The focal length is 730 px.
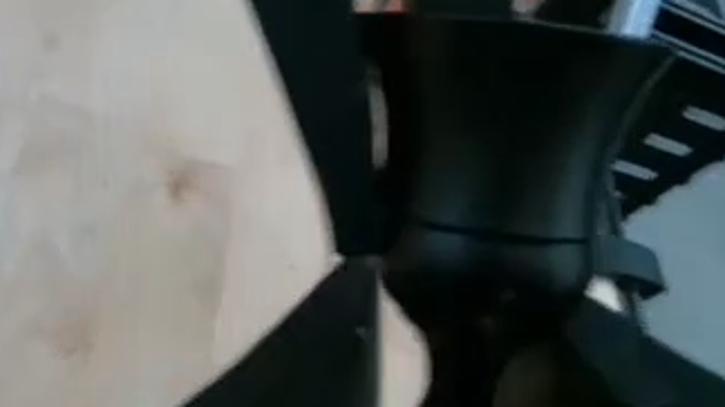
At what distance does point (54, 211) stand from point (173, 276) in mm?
56

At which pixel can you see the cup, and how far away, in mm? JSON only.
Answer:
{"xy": [457, 372], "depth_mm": 85}

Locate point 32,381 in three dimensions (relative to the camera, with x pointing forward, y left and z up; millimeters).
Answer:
(266, 120, -64)

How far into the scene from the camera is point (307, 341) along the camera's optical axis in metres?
0.076

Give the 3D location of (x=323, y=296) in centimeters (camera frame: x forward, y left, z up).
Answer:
(8.8, 0.5, -1.1)

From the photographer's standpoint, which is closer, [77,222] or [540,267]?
[540,267]

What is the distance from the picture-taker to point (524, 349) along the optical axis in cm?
8.1

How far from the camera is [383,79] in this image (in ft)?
0.248

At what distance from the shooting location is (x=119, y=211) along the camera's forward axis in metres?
0.314

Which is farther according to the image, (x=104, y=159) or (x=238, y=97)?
(x=238, y=97)

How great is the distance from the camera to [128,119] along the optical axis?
339 mm

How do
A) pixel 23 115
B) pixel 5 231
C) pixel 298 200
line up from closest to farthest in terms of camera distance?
pixel 5 231 → pixel 23 115 → pixel 298 200

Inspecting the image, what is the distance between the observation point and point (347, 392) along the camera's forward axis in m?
0.066

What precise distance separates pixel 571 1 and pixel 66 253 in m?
0.421

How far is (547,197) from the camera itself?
0.246 feet

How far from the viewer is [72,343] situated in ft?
0.913

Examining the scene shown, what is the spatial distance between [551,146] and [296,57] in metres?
0.028

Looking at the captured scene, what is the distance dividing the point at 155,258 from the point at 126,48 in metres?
0.116
